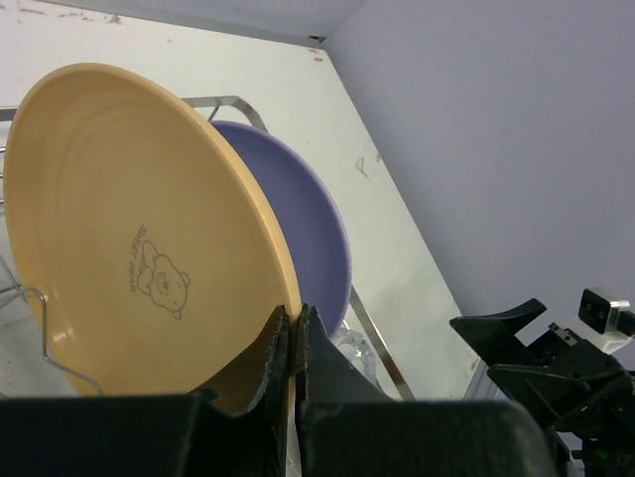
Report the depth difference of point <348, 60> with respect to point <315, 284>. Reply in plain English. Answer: Depth-wise, point <348, 60> exceeds point <315, 284> by 552 mm.
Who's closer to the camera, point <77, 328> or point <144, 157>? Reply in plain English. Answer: Comparing point <77, 328> and point <144, 157>, the smaller distance from the camera belongs to point <144, 157>.
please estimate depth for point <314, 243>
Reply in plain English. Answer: In camera coordinates, point <314, 243> has a depth of 268 mm.
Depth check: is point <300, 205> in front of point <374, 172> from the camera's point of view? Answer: yes
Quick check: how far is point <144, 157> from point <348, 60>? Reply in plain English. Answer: Measured in 3D, the distance from point <144, 157> to point <348, 60> is 754 mm.
